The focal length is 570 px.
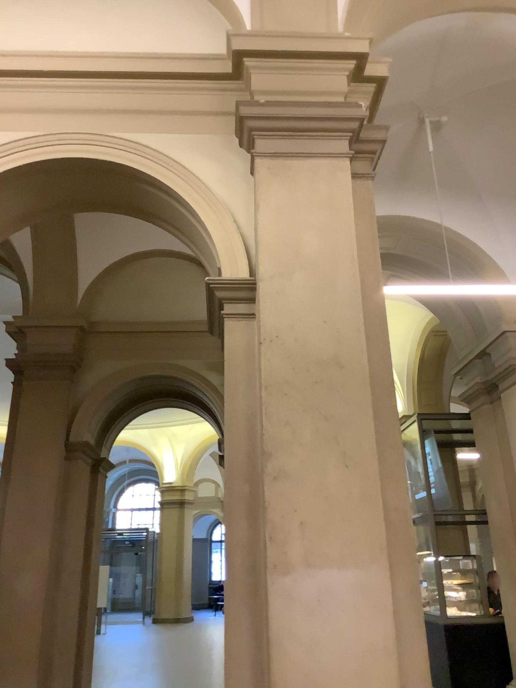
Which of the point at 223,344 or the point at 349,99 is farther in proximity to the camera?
the point at 349,99

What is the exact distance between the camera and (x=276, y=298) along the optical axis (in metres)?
2.93

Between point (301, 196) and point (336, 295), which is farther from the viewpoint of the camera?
point (301, 196)

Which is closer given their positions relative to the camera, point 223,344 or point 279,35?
point 223,344

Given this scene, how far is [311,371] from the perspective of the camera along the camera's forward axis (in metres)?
2.79

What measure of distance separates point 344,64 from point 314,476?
2.49 m

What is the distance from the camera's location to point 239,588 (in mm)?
2561

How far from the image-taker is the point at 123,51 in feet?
12.0

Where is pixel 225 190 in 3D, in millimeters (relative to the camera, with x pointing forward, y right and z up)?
(3369, -185, 868)

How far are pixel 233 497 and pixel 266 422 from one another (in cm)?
39

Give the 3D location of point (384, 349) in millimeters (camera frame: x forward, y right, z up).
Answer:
(3061, 689, -68)

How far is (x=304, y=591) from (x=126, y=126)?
285cm

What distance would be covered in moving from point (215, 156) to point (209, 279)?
2.78ft

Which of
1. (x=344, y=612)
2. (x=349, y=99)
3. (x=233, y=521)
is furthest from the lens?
(x=349, y=99)

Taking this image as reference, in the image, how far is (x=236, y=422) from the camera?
280 cm

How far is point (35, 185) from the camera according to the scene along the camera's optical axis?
352 cm

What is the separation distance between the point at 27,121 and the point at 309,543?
2971 mm

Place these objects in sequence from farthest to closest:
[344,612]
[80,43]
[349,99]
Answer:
[80,43]
[349,99]
[344,612]

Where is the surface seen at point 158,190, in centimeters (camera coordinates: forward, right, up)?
(349, -61, 90)

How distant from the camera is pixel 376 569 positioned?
2533mm

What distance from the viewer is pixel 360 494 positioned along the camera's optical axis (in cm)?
261

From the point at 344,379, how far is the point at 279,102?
1725 mm

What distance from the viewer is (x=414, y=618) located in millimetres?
2592
